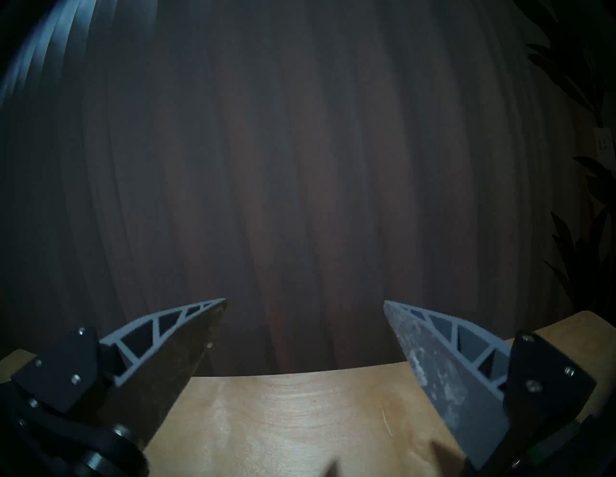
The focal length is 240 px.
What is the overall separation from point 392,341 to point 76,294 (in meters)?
1.37

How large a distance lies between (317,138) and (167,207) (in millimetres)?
570

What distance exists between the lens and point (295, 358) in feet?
2.82

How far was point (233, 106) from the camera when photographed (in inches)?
28.22

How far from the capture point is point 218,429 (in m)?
0.21

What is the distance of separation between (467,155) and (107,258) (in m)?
1.37

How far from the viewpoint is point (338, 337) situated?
0.83 m

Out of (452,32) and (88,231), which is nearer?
(452,32)

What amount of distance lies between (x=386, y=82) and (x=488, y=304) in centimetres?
83.0

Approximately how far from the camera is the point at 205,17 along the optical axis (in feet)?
2.19

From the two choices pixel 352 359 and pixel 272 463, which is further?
pixel 352 359

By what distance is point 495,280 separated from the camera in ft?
2.42

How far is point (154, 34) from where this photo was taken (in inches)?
27.21

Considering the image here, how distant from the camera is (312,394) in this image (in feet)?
0.82

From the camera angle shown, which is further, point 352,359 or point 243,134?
point 352,359

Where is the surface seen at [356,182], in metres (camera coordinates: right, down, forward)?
(0.160, -0.167, 0.716)

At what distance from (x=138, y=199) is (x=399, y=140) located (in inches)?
36.17

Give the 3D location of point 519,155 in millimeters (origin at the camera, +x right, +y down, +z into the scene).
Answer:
(722, -273, 658)

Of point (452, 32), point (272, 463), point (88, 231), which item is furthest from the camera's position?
point (88, 231)

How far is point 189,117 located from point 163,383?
0.88m

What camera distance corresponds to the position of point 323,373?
0.916ft

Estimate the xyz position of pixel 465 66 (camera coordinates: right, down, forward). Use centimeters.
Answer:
(51.7, -54.7, 62.2)

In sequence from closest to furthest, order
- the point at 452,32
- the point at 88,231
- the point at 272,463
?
the point at 272,463, the point at 452,32, the point at 88,231
